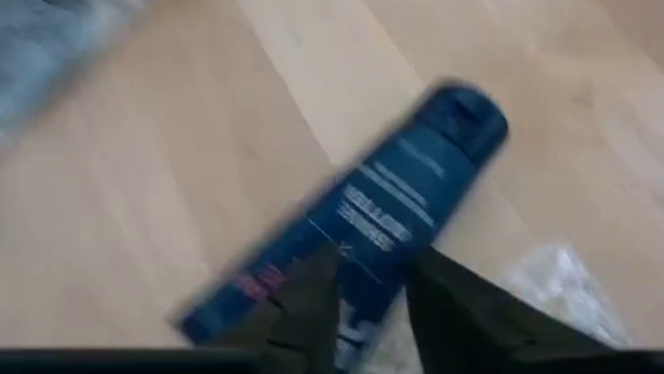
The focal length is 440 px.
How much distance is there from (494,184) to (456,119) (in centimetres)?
3.2

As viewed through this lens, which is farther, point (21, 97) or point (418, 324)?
point (21, 97)

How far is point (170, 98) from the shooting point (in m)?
0.149

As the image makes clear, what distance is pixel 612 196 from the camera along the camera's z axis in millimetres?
147

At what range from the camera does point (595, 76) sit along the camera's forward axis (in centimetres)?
16.9

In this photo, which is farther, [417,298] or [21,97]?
[21,97]

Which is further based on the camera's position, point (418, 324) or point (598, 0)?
point (598, 0)

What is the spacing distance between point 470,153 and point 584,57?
0.291 ft

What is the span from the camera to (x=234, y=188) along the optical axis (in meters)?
0.137

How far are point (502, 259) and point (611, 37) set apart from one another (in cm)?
11.2

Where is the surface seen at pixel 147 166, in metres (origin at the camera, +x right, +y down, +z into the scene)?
(-0.057, -0.006, 0.138)

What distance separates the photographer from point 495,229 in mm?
138

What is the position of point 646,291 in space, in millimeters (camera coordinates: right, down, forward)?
(94, 31, 133)

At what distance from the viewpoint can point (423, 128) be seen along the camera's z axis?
12.3 cm

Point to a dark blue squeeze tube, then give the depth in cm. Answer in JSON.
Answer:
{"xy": [359, 223], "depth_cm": 11.0}

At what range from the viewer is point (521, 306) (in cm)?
7.3

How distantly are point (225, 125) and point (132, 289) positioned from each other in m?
0.057

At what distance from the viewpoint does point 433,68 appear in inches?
6.47
